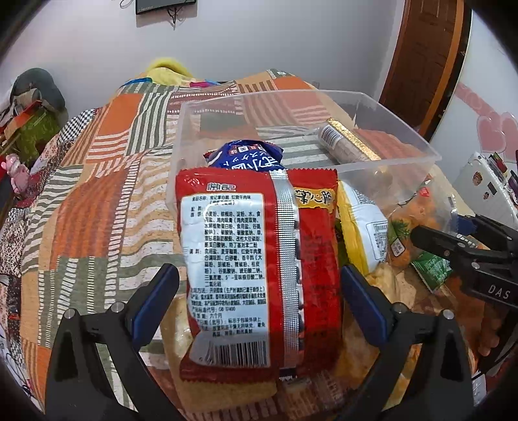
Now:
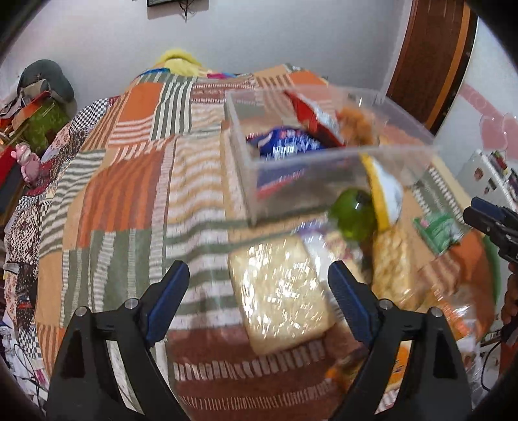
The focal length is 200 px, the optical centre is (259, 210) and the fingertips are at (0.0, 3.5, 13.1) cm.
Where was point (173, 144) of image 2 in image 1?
[139, 161]
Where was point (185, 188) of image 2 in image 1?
[140, 214]
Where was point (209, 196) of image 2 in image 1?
[160, 225]
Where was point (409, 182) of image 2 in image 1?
[401, 199]
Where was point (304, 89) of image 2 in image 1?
[287, 96]
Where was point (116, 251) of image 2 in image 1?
[77, 279]
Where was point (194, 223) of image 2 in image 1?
[143, 257]
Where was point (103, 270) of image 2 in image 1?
[66, 297]
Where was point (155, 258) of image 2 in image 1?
[110, 289]
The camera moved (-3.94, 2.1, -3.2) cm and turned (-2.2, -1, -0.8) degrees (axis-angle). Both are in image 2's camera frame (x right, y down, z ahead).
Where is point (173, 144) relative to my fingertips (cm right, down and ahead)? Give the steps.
Same point in image 1: (139, 161)
Lens distortion: too large to triangulate
Estimated depth: about 29.2 cm
Right of the camera: about -14.1 cm
Down from the camera: about -10.8 cm
Offset = (right, down, depth) - fingertips = (-14.1, -10.8, 29.2) - (0.0, 3.5, 13.1) = (-14.1, -14.3, 16.1) cm
Would the fingertips close on that exact spot? no
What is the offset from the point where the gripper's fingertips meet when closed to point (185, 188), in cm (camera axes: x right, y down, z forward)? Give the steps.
Same point in image 1: (140, 214)
Lens distortion: too large to triangulate
Estimated depth: about 22.8 cm
Right of the camera: about -8.9 cm
Down from the camera: about -2.6 cm
Offset = (right, down, depth) - fingertips = (-8.9, -2.6, 22.8) - (0.0, 3.5, 13.1) = (-8.9, -6.1, 9.7) cm
Would the fingertips close on that exact spot? no
